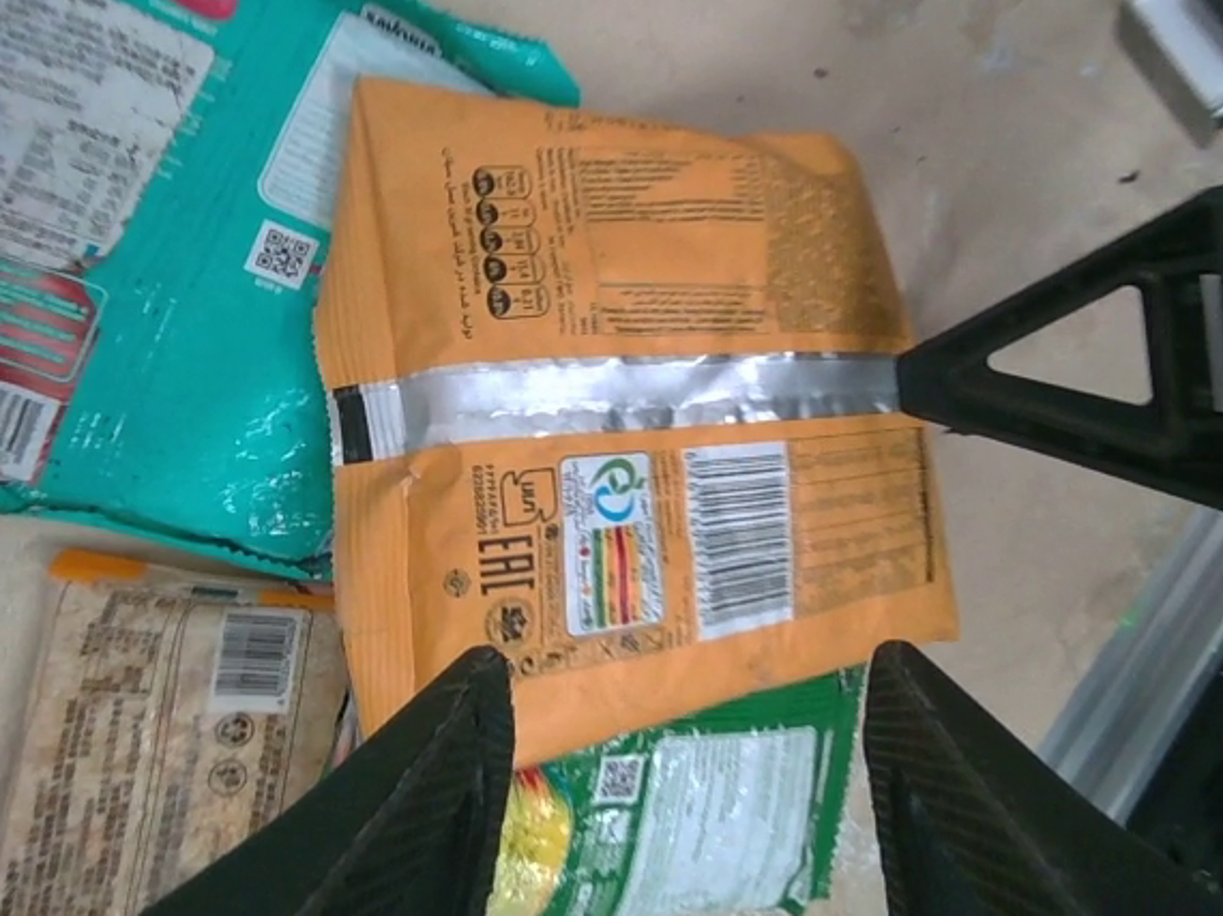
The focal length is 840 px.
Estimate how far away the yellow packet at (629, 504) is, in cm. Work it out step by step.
True span ≈ 14.3 cm
Edges: (567, 113), (664, 719)
Span in the image = √((664 - 567)² + (719 - 113)²) = 614 px
Depth = focal length · true span / span in the image = 840 · 14.3 / 614 = 19.6 cm
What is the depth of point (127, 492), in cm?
17.6
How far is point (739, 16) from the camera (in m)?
0.270
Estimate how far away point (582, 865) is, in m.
0.207
